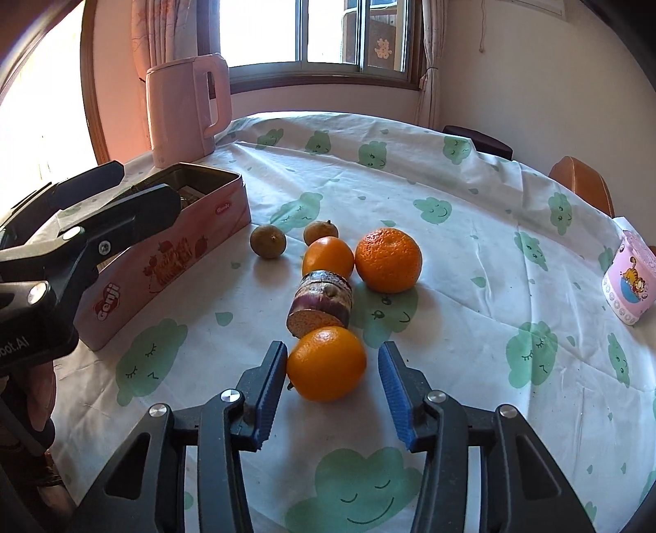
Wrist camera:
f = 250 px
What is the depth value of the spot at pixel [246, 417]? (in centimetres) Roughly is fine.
The depth is 7 centimetres.

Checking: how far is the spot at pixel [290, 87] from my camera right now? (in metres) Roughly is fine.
The depth is 1.03 metres.

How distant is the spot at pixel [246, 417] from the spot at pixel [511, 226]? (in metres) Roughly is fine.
About 0.32 metres.

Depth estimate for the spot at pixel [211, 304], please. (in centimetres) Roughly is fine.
It's roughly 16 centimetres from the lens.

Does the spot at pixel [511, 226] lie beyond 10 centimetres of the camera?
yes

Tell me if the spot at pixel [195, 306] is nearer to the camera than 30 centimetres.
yes

